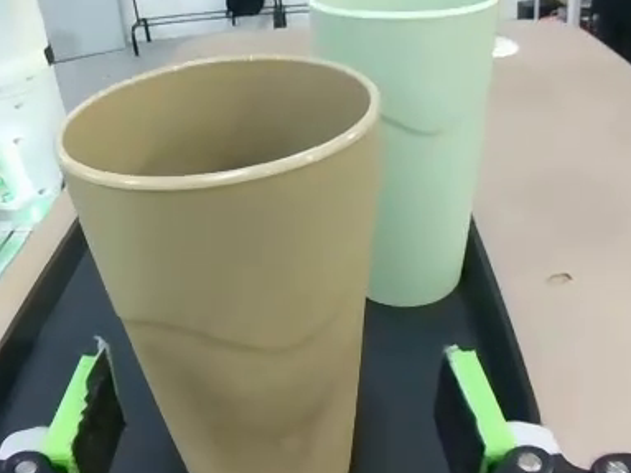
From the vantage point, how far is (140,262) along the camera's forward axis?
13.3cm

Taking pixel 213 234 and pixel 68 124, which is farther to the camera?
pixel 68 124

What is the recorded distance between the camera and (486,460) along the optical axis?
10.0 cm

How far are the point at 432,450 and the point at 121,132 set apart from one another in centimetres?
17.6

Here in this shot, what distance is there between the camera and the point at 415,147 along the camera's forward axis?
256mm

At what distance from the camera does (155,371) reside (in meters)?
0.165

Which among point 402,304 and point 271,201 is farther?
point 402,304

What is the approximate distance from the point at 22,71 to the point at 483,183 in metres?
0.548

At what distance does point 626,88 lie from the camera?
0.581 m

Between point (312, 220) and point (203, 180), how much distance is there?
26 millimetres

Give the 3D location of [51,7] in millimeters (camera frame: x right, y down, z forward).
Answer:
(-1840, -1607, 3711)

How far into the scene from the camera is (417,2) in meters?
0.290

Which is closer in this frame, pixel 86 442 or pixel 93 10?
pixel 86 442

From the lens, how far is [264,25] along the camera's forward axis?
3835 mm

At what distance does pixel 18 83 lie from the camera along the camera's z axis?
2.123 feet

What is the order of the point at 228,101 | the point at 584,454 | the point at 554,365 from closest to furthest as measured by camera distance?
the point at 228,101 < the point at 584,454 < the point at 554,365

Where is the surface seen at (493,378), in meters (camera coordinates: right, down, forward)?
(0.085, 0.067, 0.272)

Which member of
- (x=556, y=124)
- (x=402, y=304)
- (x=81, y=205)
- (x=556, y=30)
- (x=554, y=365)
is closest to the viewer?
(x=81, y=205)

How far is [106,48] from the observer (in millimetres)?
3927

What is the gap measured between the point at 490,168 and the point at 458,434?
35.3 cm

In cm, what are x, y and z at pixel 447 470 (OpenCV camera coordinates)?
(5.5, 9.5, 22.9)

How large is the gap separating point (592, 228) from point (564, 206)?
0.102 feet

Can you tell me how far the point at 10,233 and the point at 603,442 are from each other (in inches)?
26.37
